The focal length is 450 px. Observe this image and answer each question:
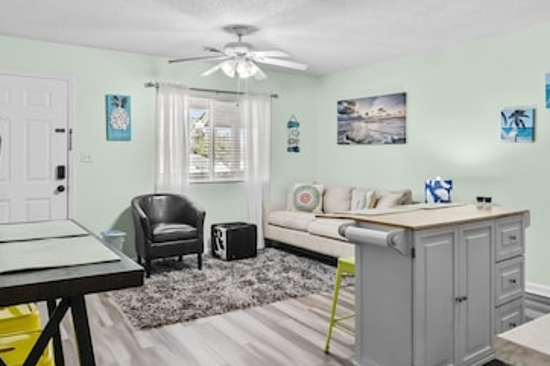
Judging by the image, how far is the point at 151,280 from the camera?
4609mm

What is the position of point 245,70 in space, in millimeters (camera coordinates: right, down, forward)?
(-276, -1079, 4247)

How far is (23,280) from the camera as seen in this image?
122cm

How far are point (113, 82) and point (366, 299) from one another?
404 centimetres

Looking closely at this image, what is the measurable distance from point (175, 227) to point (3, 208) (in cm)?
168

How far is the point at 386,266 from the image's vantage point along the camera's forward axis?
7.63ft

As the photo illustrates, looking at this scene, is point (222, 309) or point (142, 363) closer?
point (142, 363)

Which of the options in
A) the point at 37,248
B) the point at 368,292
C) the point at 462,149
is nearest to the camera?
the point at 37,248

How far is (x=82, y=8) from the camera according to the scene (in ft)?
12.2

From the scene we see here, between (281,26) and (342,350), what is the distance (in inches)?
111

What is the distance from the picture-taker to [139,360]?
9.46 feet

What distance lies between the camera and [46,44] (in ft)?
15.8

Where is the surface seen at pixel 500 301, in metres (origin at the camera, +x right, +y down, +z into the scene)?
(1.34, 0.70, 2.64)

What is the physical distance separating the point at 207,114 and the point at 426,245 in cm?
415

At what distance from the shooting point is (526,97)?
13.2 ft

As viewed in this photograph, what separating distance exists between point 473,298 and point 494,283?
23 centimetres

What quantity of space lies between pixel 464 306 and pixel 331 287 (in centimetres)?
197

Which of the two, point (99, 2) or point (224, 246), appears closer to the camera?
point (99, 2)

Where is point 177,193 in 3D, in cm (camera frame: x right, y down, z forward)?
(-118, 12, 556)

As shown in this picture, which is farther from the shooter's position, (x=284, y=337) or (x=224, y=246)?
(x=224, y=246)

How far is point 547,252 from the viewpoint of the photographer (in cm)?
393

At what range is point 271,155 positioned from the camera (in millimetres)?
6324

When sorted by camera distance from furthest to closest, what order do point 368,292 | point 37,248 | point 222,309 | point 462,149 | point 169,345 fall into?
point 462,149 > point 222,309 > point 169,345 > point 368,292 > point 37,248
